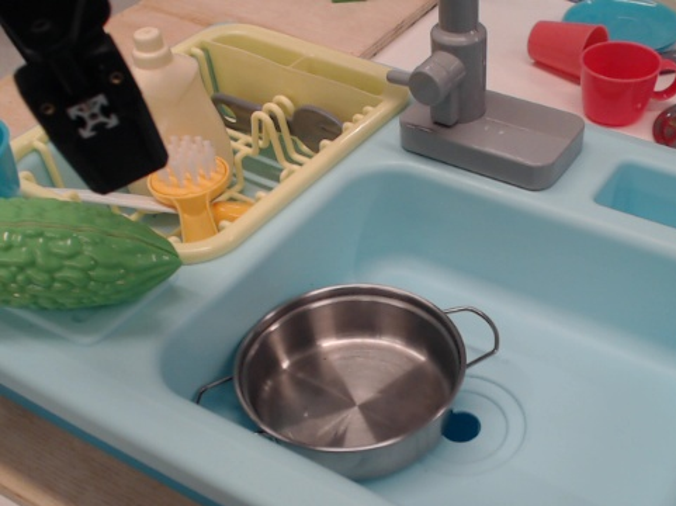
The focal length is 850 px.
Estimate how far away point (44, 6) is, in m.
0.221
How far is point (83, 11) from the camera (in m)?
0.290
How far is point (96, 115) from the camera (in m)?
0.234
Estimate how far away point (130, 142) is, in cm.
26.4
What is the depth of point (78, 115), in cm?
23.2
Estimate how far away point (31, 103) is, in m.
0.232
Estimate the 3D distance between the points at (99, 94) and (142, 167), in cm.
4.4
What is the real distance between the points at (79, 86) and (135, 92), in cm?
1.9
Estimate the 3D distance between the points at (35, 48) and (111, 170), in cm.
5.7
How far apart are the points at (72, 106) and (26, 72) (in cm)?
1.6
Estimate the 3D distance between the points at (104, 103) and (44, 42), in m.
0.023
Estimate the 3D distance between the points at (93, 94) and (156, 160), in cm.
4.0
